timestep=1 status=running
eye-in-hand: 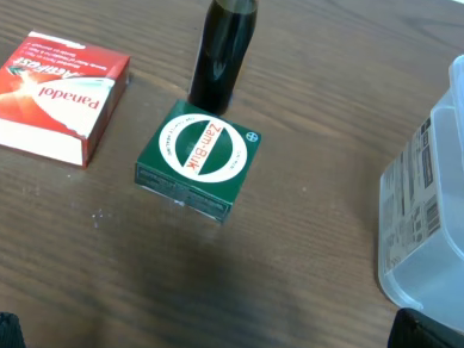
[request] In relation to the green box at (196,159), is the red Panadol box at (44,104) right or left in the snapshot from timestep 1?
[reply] left
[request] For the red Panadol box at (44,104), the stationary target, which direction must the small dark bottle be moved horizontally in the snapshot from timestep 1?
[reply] left
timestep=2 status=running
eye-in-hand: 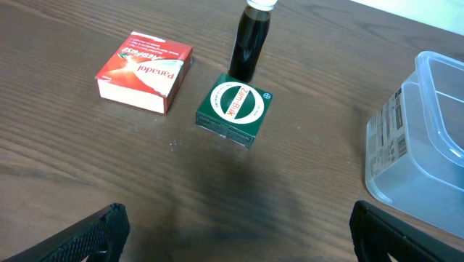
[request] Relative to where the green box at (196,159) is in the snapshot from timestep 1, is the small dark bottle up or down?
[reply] up
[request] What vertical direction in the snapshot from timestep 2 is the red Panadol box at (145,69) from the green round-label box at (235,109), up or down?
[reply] up
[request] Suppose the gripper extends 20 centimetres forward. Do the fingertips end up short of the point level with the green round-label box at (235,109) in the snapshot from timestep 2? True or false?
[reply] false
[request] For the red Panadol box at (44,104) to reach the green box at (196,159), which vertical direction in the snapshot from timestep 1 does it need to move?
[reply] down
